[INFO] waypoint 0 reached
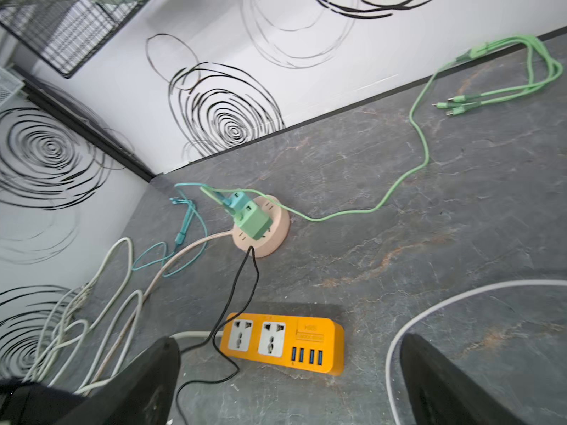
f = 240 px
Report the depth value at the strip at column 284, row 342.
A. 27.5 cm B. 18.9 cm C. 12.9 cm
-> A.
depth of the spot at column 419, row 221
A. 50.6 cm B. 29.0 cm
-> B.
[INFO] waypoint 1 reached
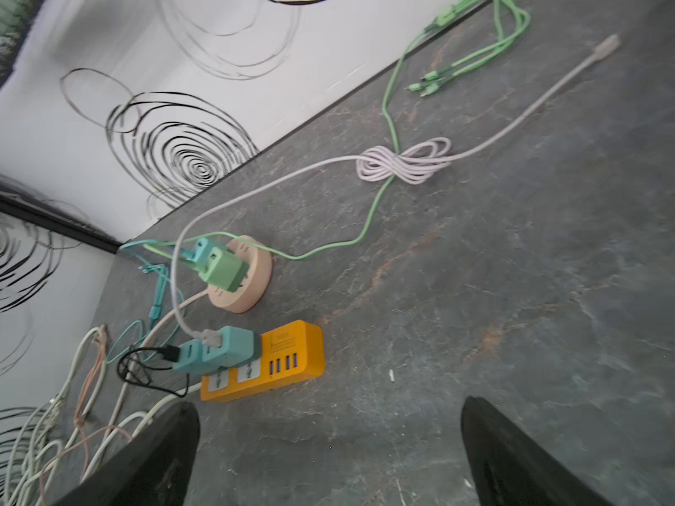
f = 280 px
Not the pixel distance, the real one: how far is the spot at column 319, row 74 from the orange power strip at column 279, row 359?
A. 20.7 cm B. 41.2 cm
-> B.
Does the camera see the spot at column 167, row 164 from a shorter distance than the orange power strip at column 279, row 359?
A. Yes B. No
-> B.
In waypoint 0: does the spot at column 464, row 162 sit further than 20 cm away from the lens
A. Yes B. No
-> A.
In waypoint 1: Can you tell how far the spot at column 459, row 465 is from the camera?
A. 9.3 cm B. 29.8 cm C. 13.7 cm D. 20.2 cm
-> D.
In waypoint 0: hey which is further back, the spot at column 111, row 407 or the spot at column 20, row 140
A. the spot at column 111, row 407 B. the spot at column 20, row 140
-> B.
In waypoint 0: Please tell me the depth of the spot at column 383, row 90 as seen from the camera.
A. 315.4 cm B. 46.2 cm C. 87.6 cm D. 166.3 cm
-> B.
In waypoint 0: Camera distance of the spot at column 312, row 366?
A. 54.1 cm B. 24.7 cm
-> B.
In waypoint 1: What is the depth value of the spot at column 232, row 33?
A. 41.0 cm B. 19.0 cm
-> A.
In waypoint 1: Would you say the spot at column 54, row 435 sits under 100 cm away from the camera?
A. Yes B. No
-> A.
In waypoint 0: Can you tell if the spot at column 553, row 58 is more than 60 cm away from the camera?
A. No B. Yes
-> A.
